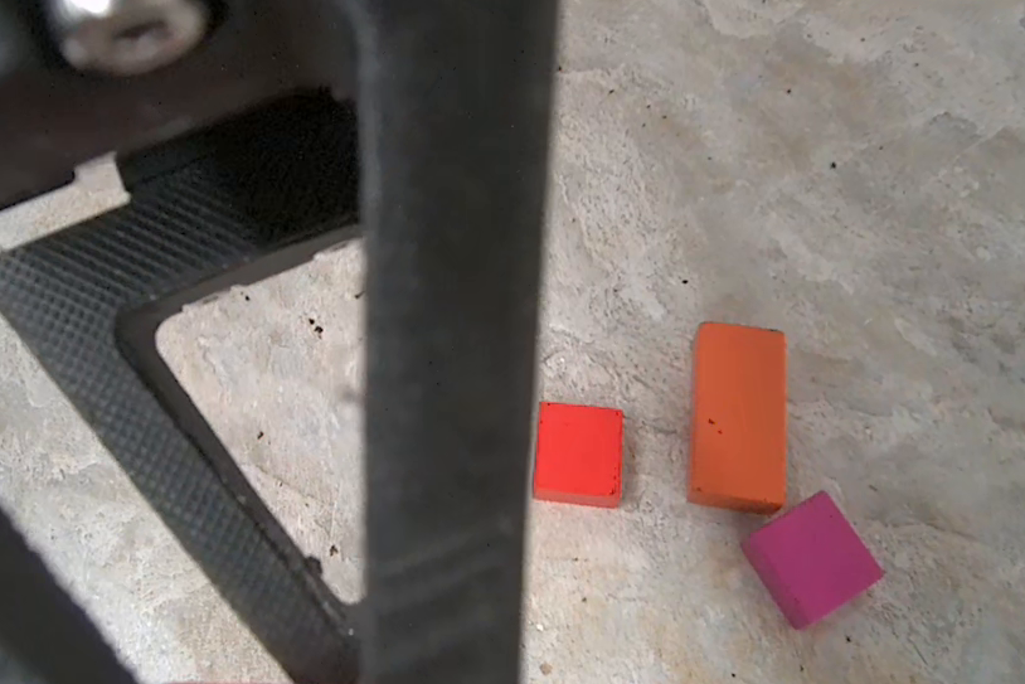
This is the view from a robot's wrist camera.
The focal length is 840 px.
Suppose a light puff of air blows the red block @ <579, 436> slightly toward the camera's right. Do the red block @ <579, 436> and the orange brick @ <739, 358> end up closer together or further apart?
A. further apart
B. closer together

B

If you traced a finger across the picture starting from its right side, would it hit the red block @ <579, 436> after the pink brick @ <806, 552>?
A. no
B. yes

B

